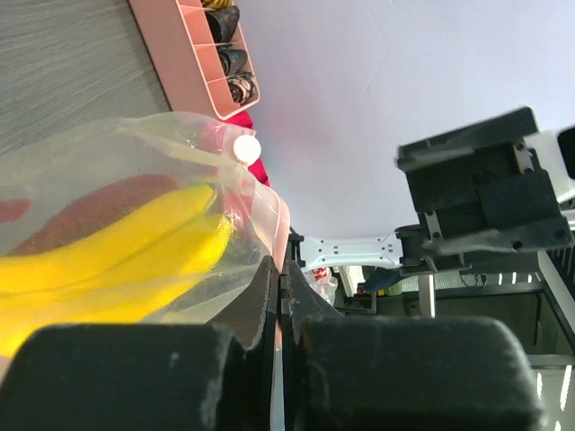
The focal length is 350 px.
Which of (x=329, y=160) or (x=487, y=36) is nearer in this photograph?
(x=487, y=36)

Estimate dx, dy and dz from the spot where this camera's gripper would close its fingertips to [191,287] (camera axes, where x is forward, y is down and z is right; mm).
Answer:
(-3, 11, -37)

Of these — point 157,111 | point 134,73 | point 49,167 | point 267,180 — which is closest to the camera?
point 49,167

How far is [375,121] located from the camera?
2.612 feet

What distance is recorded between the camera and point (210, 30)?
2.044 feet

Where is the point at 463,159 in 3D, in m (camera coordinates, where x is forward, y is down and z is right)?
(0.283, -0.047, 0.141)

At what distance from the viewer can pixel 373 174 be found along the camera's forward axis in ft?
2.876

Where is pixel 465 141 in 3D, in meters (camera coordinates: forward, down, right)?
(0.261, -0.057, 0.132)

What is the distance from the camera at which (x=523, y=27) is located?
637mm

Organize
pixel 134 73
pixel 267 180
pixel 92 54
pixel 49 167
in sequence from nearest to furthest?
pixel 49 167 → pixel 92 54 → pixel 134 73 → pixel 267 180

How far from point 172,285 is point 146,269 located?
0.049 ft

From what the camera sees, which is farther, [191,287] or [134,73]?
[134,73]

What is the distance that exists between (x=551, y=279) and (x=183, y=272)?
4.127 metres

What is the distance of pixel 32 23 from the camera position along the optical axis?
381 mm

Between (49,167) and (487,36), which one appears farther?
(487,36)

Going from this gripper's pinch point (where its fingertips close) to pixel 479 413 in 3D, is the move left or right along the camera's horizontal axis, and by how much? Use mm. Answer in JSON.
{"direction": "right", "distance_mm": 19}

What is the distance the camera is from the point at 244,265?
5.85 inches

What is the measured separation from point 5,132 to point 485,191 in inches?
17.18

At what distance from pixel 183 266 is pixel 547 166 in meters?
0.283

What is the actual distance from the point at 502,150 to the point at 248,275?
0.781 ft

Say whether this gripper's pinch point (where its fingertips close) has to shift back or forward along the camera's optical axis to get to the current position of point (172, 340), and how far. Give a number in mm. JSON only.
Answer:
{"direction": "back", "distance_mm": 116}

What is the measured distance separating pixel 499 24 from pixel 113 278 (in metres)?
0.775

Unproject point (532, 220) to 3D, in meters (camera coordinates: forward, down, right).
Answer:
(0.259, 0.002, 0.181)

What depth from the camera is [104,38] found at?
18.71 inches

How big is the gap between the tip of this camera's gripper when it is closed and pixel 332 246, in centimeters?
49.7

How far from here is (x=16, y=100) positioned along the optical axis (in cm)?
35.1

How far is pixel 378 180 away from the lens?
88.2 cm
